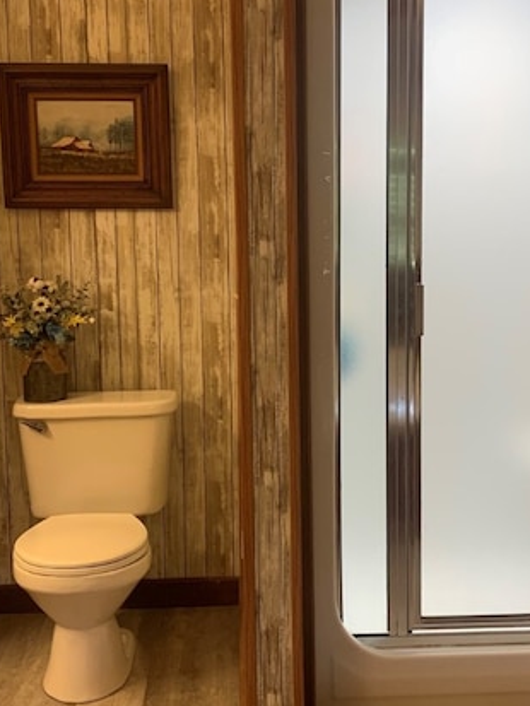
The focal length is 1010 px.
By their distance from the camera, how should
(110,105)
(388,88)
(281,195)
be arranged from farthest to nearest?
(110,105)
(388,88)
(281,195)

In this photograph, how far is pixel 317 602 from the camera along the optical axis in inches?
103

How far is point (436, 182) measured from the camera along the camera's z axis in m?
2.80

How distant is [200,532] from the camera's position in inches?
139

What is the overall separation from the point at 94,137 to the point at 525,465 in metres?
1.71

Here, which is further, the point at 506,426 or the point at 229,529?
the point at 229,529

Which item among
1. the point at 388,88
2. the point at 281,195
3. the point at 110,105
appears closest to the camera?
the point at 281,195

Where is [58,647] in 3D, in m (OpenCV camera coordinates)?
(-0.59, 0.85, 2.95)

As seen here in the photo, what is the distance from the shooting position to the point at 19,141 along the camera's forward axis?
3.28m

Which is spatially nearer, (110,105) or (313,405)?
(313,405)

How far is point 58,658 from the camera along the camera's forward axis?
9.68 ft

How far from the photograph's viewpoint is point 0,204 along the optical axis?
3335mm

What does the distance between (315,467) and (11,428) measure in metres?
1.32

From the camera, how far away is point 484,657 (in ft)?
8.81

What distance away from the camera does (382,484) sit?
115 inches

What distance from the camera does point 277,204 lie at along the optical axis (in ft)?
7.60

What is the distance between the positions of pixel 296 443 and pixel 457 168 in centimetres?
95

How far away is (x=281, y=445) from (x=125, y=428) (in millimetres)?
931

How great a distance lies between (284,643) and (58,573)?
0.69m

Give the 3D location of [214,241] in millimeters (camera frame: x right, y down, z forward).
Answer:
(-166, -369, 3363)

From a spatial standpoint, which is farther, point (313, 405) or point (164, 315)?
point (164, 315)

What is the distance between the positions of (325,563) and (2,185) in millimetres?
1646

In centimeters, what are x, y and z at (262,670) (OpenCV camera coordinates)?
(-1, 77, 246)
